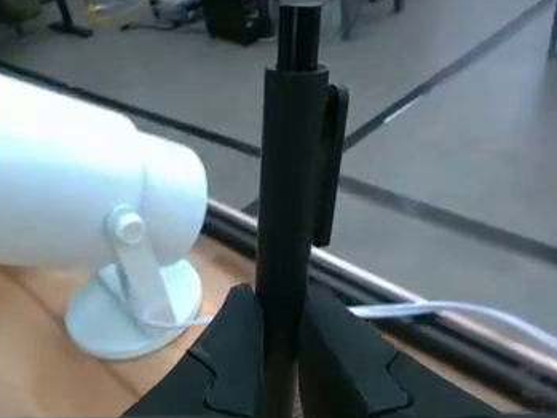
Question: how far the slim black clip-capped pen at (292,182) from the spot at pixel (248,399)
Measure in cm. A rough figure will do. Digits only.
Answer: 4

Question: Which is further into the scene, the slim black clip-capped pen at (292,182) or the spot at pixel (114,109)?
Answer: spot at pixel (114,109)

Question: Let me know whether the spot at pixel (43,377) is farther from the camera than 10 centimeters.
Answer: yes

